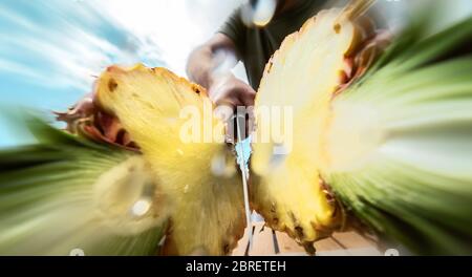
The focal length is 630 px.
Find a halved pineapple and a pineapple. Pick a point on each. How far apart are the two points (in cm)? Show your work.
Halved pineapple: at (303, 123), depth ~ 41.2 cm
Pineapple: at (177, 157), depth ~ 42.7 cm
Gap across the image ~ 8.8 cm
Depth gap = 42.7 - 41.2 = 1.5 cm
Total distance = sqrt(gap across the image**2 + depth gap**2) = sqrt(8.8**2 + 1.5**2) = 8.9 cm
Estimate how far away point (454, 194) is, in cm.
37.8
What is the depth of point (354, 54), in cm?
40.6
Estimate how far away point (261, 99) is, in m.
0.433
